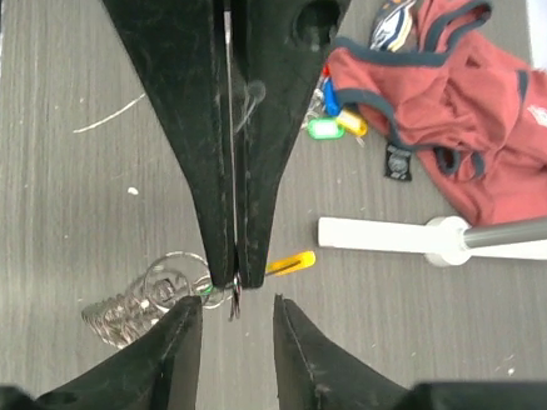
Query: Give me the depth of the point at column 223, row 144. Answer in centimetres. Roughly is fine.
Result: 11 cm.
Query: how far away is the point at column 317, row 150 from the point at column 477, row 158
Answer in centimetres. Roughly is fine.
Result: 21 cm.
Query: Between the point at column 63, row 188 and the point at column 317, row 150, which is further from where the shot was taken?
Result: The point at column 317, row 150.
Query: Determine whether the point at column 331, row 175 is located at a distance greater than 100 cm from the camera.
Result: No.
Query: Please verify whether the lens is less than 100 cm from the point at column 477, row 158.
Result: Yes.
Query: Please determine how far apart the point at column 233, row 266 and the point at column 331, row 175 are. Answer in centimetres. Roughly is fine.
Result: 43 cm.
